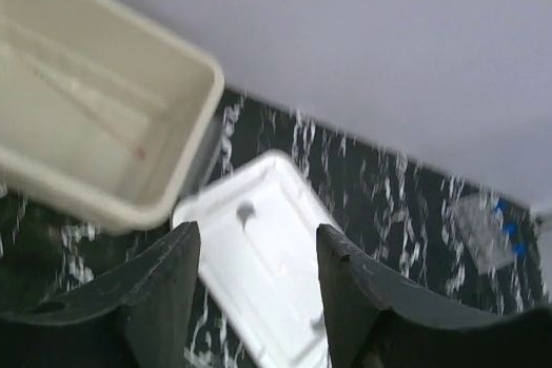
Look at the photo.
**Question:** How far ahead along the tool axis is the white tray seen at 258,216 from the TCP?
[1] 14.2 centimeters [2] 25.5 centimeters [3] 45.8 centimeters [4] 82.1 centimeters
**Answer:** 2

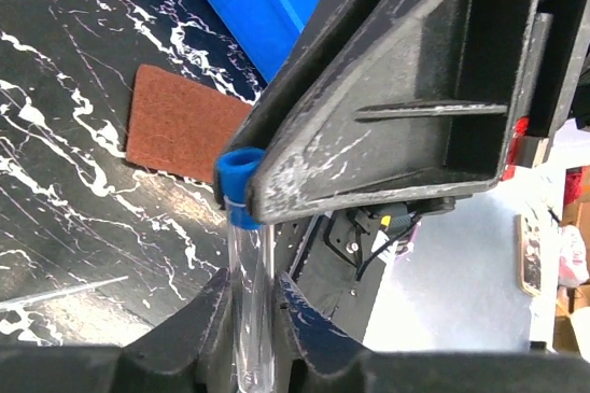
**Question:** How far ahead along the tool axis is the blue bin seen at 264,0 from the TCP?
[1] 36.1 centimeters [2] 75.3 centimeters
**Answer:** 1

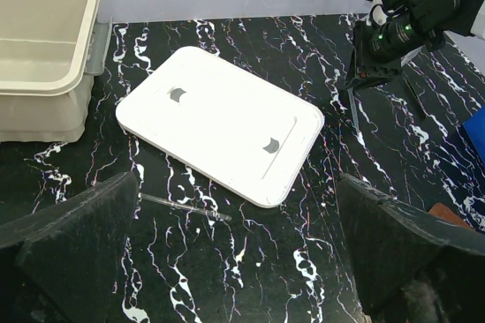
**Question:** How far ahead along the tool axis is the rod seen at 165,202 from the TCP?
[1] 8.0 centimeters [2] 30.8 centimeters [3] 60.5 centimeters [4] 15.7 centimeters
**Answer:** 4

